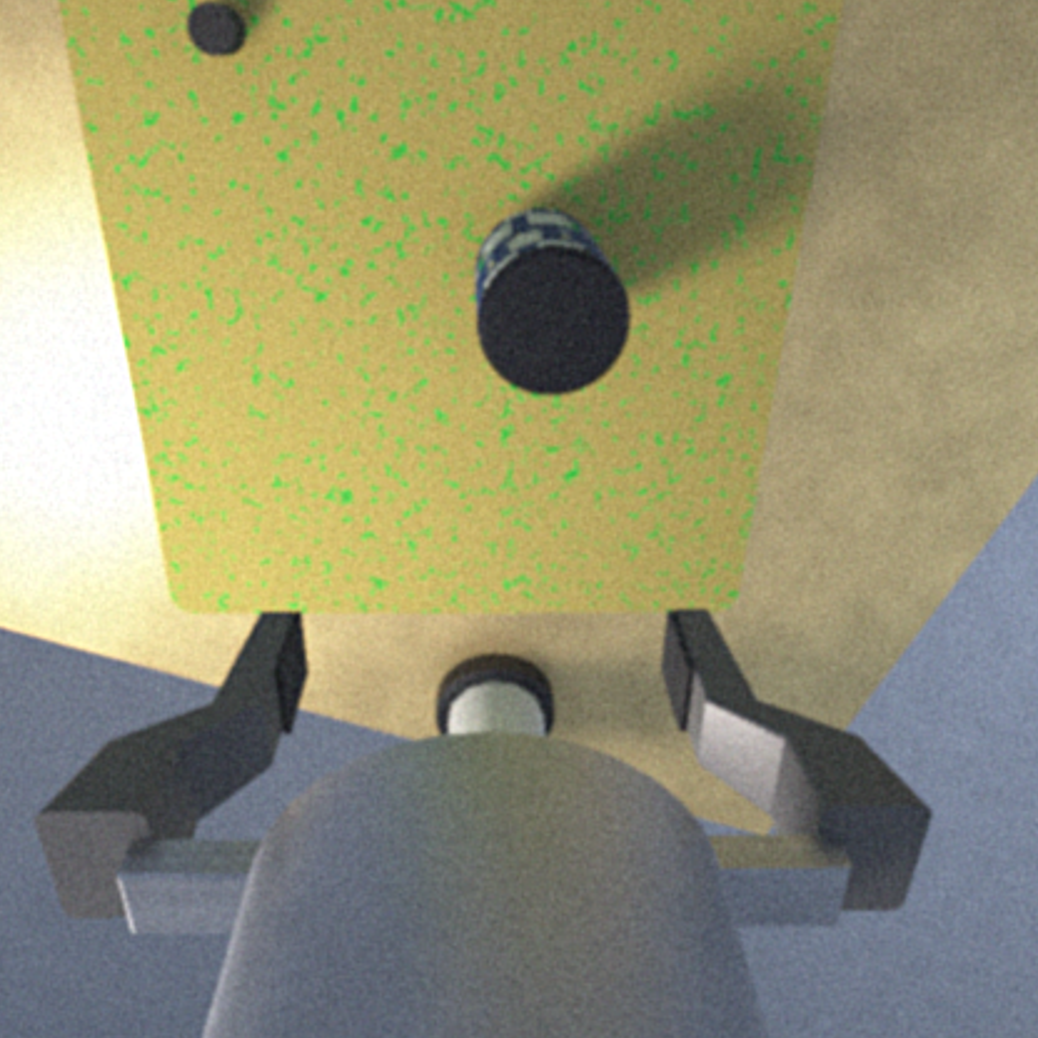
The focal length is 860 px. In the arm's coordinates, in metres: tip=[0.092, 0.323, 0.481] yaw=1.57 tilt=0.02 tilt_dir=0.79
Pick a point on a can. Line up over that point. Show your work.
Can: at (547, 303)
Spot straight below the gripper: (473, 232)
Offset right in the picture ≈ 0.034 m
Offset up in the picture ≈ -0.012 m
Picture right, in the arm's axes = (cos(yaw), sin(yaw)) = (cos(1.57), sin(1.57)) = (0.001, 1.000)
Picture up, in the arm's axes = (-sin(yaw), cos(yaw)) = (-1.000, 0.001)
Move = offset right · picture right + offset up · picture up = 0.034 · (0.001, 1.000) + (-0.012) · (-1.000, 0.001) = (0.012, 0.034) m
Target = tip + move = (0.092, 0.323) + (0.012, 0.034) = (0.104, 0.357) m
Length of the move = √(0.012² + 0.034²) = 0.036 m
Lined up already (within 0.02 m)? 0.036 ≥ 0.02, so no
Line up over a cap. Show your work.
Cap: at (215, 28)
Spot straight below the gripper: (473, 232)
Offset right in the picture ≈ -0.126 m
Offset up in the picture ≈ 0.102 m
Picture right, in the arm's axes = (cos(yaw), sin(yaw)) = (cos(1.57), sin(1.57)) = (0.001, 1.000)
Picture up, in the arm's axes = (-sin(yaw), cos(yaw)) = (-1.000, 0.001)
Move = offset right · picture right + offset up · picture up = -0.126 · (0.001, 1.000) + 0.102 · (-1.000, 0.001) = (-0.102, -0.126) m
Target = tip + move = (0.092, 0.323) + (-0.102, -0.126) = (-0.010, 0.197) m
Length of the move = √((-0.102)² + (-0.126)²) = 0.162 m
Lined up already (within 0.02 m)? 0.162 ≥ 0.02, so no
